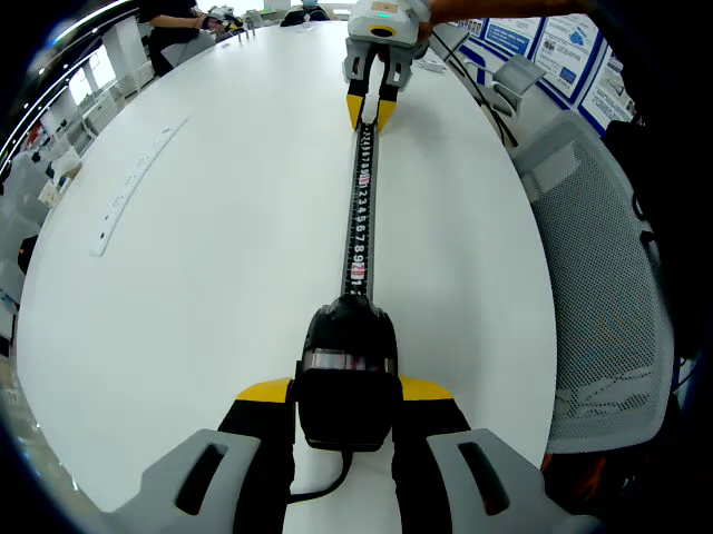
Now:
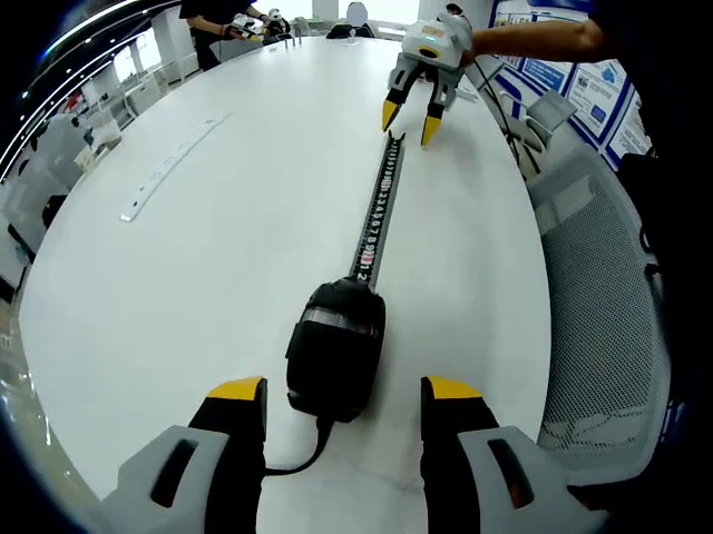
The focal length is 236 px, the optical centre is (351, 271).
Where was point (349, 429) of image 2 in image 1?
hidden
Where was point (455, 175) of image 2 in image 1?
[434, 154]
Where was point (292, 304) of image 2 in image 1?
[283, 324]
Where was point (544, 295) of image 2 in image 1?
[540, 272]
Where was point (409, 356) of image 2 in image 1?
[414, 359]
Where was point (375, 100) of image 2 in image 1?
[336, 85]
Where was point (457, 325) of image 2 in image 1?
[459, 318]
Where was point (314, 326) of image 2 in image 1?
[319, 373]
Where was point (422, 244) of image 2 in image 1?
[412, 236]
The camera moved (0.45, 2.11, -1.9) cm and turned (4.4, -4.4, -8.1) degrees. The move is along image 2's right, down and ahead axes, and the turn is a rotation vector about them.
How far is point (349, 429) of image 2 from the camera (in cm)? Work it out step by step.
In image 1: hidden, so can't triangulate
Estimated depth ~ 15.9 cm
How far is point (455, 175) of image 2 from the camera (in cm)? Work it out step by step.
In image 1: (434, 154)
Lens distortion: too large to triangulate
Estimated depth ~ 29.5 cm
